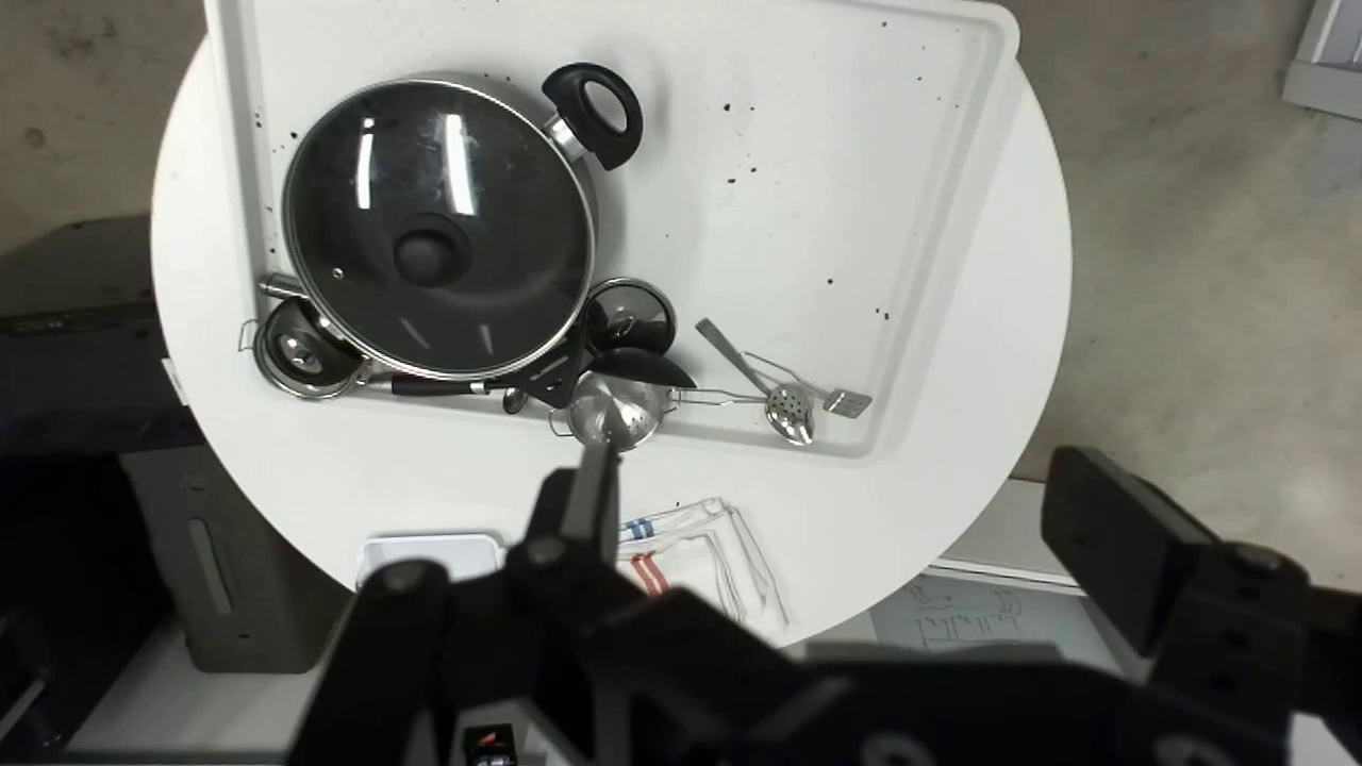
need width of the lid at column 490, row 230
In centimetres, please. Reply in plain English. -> My estimate is 24.1 cm.
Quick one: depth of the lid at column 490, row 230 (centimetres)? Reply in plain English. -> About 66.2 cm from the camera.
